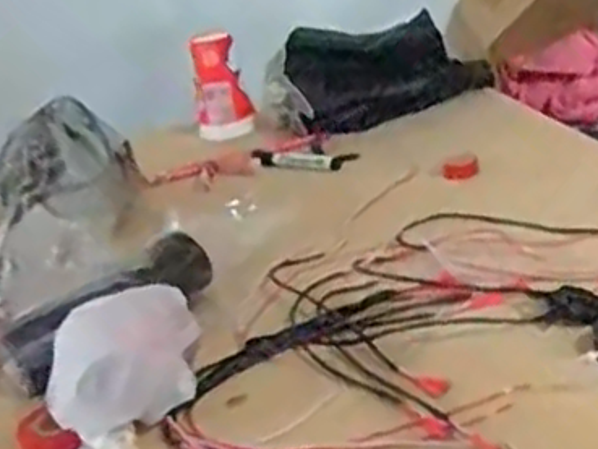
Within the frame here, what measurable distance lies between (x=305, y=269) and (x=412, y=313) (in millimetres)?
150

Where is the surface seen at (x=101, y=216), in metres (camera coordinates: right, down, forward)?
(-0.208, -0.008, 1.060)

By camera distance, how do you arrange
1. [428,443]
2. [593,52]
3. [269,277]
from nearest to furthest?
[428,443] → [269,277] → [593,52]

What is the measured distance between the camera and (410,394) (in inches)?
27.65

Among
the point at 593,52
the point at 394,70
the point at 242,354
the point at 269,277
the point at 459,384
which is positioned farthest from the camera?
the point at 593,52

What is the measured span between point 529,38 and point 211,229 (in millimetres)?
1191

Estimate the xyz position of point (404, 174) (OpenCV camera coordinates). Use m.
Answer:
(0.125, -0.059, 1.156)

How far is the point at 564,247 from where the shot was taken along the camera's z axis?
89.1 centimetres

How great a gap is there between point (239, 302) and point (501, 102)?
1.797 ft

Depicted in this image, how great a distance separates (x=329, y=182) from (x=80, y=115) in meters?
0.301

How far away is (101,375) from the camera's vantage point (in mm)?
685

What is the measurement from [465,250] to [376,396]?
0.815 ft

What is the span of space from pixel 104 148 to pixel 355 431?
0.627m

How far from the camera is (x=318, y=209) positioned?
3.548 feet

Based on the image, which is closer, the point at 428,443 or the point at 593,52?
the point at 428,443

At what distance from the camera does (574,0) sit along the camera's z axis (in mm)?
1974

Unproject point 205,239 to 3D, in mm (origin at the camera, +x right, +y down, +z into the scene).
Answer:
(-93, 15, 994)

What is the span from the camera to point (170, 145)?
1.401 meters

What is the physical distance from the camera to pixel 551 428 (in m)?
0.642

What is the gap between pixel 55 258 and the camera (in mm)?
987

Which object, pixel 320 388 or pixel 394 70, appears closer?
pixel 320 388

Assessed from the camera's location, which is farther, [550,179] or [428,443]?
[550,179]

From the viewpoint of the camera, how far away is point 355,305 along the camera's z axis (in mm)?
854
